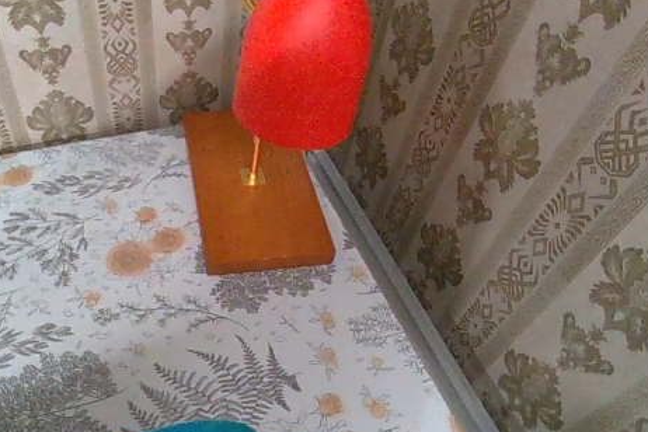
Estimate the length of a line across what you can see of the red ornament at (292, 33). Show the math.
True size ≈ 7.2 cm
Edges: (249, 27), (371, 46)
Size in pixels = √((371 - 249)² + (46 - 27)²) = 123 px
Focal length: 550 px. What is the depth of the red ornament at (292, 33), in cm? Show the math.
Distance from the camera = focal length · true size / size in pixels = 550 · 7.2 / 123 = 32.2 cm
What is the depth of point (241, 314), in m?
0.478
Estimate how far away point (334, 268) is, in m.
0.516
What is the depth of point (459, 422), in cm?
45.1
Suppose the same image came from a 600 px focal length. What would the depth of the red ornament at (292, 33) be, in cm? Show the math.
Distance from the camera = focal length · true size / size in pixels = 600 · 7.2 / 123 = 35.1 cm
